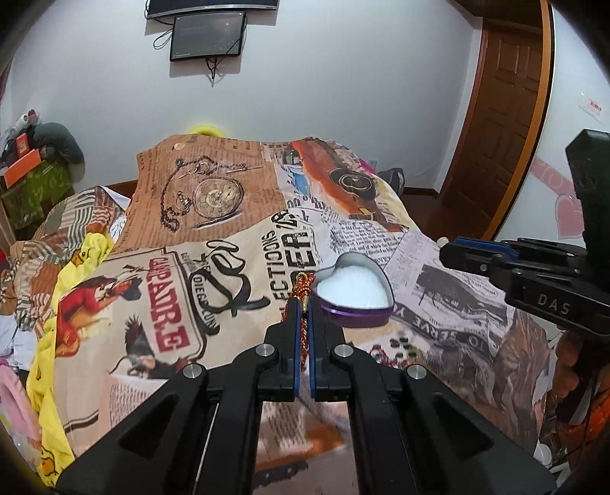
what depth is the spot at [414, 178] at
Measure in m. Maybe 1.955 metres.
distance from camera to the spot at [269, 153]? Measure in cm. About 76.9 centimetres from the camera.
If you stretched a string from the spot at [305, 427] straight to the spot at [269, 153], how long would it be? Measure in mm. It comes to 789 millimetres.
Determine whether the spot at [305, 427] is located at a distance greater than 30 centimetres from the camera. no
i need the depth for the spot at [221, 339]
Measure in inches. It's roughly 8.6 inches from the lens.
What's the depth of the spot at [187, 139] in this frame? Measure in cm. About 60.4 centimetres from the camera.
